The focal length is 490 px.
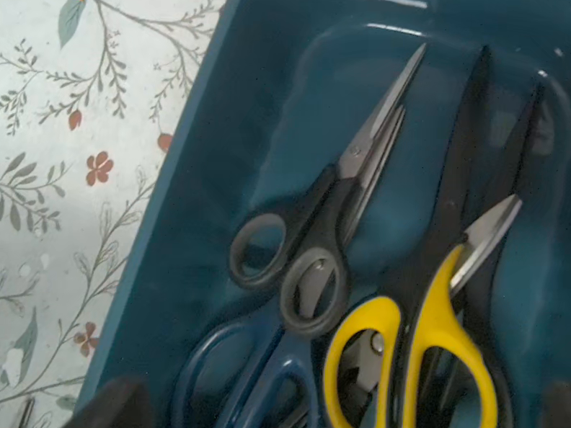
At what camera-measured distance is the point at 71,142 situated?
28.1 cm

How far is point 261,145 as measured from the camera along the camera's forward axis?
0.798 ft

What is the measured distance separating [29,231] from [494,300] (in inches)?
9.47

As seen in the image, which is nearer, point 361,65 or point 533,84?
point 533,84

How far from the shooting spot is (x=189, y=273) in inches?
8.61

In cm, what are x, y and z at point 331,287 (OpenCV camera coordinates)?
(2.1, 2.9, 21.9)

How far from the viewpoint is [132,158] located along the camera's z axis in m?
0.27

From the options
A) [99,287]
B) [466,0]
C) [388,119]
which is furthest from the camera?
[99,287]

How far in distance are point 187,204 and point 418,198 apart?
10.6cm

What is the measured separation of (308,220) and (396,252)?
44 mm

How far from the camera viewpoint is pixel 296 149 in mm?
245

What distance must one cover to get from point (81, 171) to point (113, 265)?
53 mm

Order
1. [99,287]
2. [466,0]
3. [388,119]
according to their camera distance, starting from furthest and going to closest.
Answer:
[99,287], [388,119], [466,0]

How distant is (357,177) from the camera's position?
8.84 inches

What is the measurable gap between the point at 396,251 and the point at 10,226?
207 millimetres

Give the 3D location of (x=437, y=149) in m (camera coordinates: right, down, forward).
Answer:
(0.075, -0.030, 0.226)

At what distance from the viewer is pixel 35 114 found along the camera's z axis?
28.9 cm

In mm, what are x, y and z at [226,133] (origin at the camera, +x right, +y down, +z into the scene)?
(-24, -34, 212)

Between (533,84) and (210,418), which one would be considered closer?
(533,84)

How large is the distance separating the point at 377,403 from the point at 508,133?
0.13 m

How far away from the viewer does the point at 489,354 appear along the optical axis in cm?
20.2

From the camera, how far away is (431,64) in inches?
9.00
